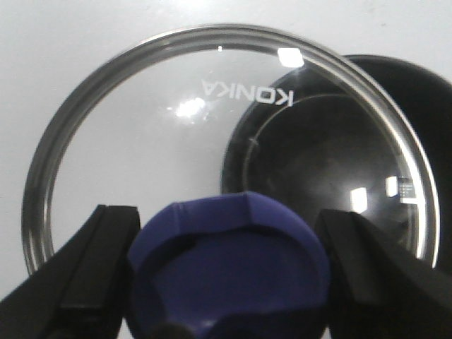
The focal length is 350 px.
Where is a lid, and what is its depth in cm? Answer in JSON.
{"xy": [140, 135], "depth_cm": 28.8}
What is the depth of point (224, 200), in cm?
8.8
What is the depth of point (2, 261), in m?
0.33
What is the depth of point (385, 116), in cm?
19.0
